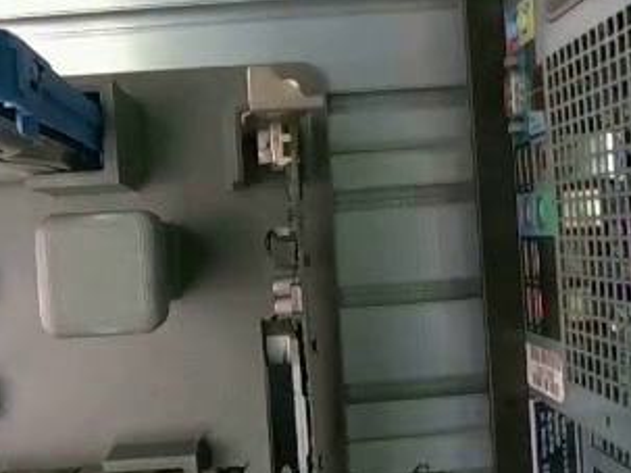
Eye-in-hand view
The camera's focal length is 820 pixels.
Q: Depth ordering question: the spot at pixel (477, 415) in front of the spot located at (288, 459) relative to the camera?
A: No.
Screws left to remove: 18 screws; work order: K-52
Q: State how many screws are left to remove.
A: 18 screws
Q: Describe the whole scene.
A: This looks like a close view of a desktop computer case, mostly in grey metal. A row of slot covers runs down the middle, with a strip of colourful ports and a perforated panel to the right. On the left are a pale rounded square and part of something blue.
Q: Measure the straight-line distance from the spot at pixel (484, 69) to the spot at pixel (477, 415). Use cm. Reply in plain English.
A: Measured in 3D, the distance from the spot at pixel (484, 69) to the spot at pixel (477, 415) is 14.0cm.
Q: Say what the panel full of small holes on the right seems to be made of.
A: It seems to be made of metal.
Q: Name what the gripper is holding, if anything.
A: Nothing that can be seen
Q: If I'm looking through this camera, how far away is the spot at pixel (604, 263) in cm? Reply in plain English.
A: The range from the camera to the spot at pixel (604, 263) is 24.8cm.
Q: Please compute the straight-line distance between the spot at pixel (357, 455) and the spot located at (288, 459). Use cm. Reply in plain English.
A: The real-world distance between the spot at pixel (357, 455) and the spot located at (288, 459) is approximately 9.0cm.
